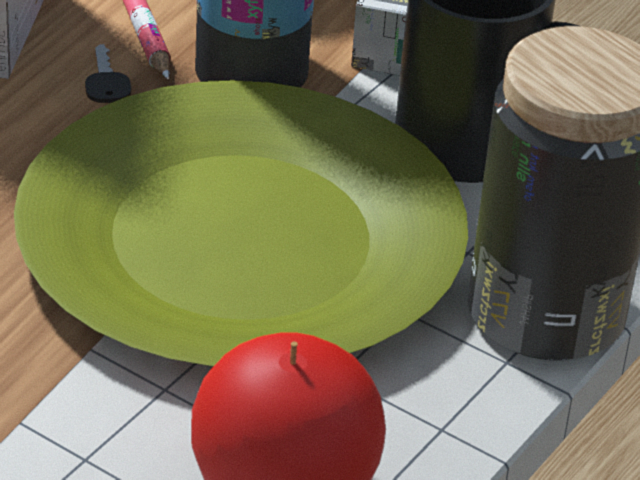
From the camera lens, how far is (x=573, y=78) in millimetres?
930

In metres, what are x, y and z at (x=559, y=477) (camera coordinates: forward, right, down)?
(2.162, 0.235, 0.233)

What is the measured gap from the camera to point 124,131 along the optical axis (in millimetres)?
1093

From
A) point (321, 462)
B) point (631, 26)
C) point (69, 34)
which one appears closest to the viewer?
point (321, 462)

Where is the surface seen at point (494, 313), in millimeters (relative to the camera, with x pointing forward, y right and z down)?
(992, 79, 33)

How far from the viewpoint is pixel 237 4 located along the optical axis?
1.10 meters

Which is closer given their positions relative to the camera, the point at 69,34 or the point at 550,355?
the point at 550,355

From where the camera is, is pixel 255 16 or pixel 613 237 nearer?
pixel 613 237

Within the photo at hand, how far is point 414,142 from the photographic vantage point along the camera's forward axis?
3.588 feet

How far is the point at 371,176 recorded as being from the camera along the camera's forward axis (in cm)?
108.2

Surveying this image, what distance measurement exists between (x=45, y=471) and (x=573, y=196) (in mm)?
251

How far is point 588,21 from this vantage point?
278.8cm

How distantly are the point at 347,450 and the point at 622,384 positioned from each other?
1.43m

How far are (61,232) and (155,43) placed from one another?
163mm

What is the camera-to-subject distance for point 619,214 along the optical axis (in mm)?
946

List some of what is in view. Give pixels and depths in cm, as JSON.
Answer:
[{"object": "plate", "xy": [239, 220], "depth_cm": 105.8}]

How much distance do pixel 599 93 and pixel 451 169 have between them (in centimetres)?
18.2

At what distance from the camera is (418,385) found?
0.98 m
